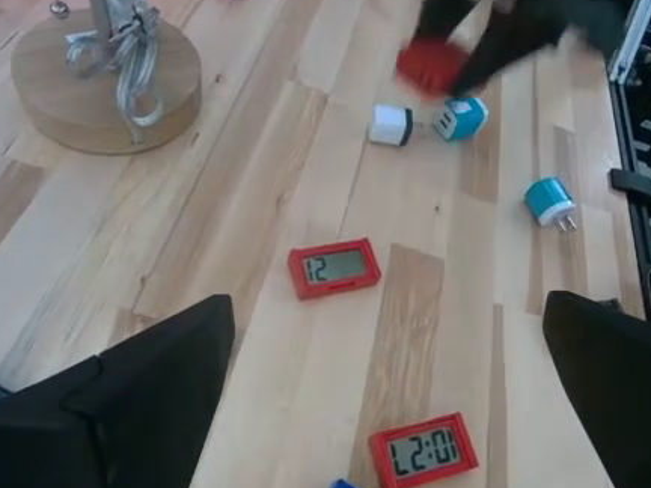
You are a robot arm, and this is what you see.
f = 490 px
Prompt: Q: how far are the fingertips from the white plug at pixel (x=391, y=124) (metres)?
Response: Around 0.354 metres to the white plug at pixel (x=391, y=124).

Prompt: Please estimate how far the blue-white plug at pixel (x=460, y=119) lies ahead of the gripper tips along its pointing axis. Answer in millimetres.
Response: Close to 377 millimetres.

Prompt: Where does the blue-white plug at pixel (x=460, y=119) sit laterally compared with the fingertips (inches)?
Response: Around 3.6 inches right.

